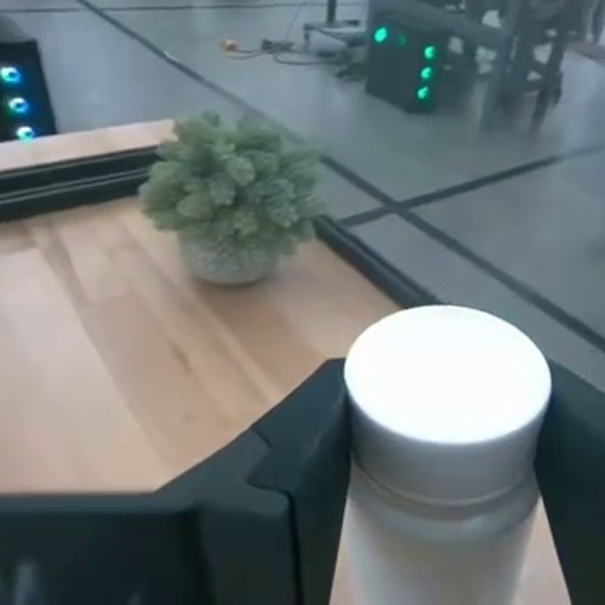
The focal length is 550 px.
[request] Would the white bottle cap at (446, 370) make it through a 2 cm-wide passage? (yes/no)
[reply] no
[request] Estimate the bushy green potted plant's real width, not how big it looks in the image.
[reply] about 13 cm
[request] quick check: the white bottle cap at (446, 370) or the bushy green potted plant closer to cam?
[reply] the white bottle cap
